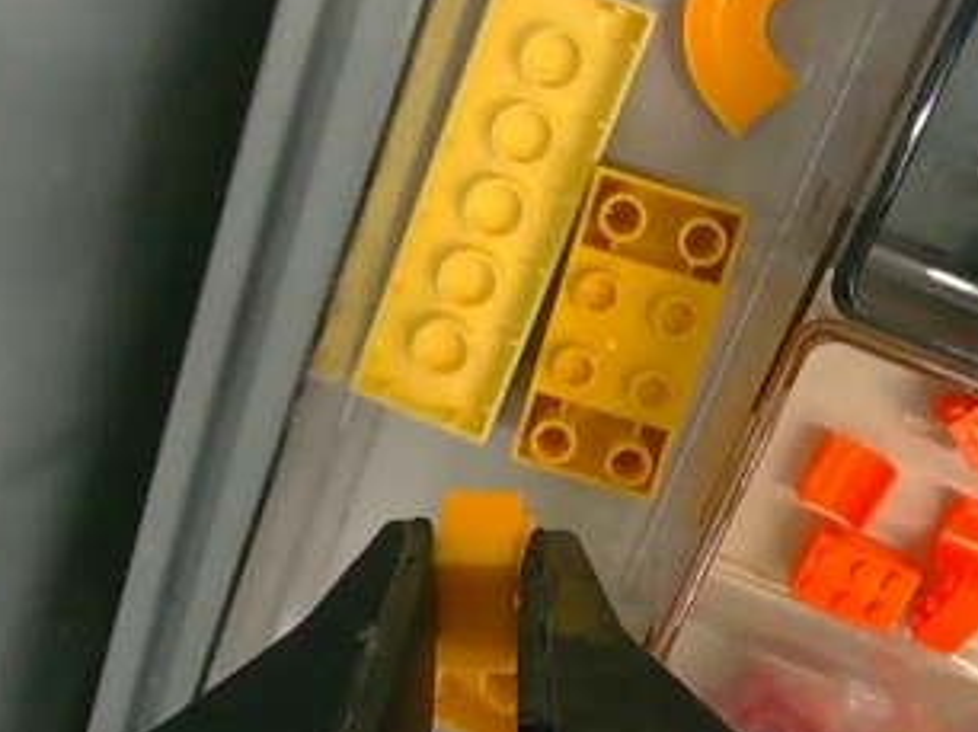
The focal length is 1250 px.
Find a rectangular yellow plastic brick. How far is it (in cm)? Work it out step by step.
Location: (557, 52)
Edges: (429, 173), (570, 227)
Apparent size = √((570 − 429)² + (227 − 173)²) = 151 px
Physical size ≈ 3.1 cm
Depth = focal length × physical size ÷ apparent size = 1250 × 3.1 ÷ 151 = 25.7 cm
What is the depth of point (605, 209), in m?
0.242
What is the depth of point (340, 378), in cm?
27.8
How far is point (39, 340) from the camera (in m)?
0.358
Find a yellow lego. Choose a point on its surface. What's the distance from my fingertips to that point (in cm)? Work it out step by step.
Where the fingertips would meet: at (477, 551), depth ≈ 14.9 cm
Yellow lego: at (656, 250), depth ≈ 24.8 cm
Ahead = object depth − fingertip depth = 24.8 − 14.9 = 9.9 cm
Right of the fingertips ≈ 3.2 cm
Down from the fingertips ≈ -4.9 cm
Distance = √(ahead² + right² + down²) = √(9.9² + 3.2² + (-4.9)²) = 11.5 cm
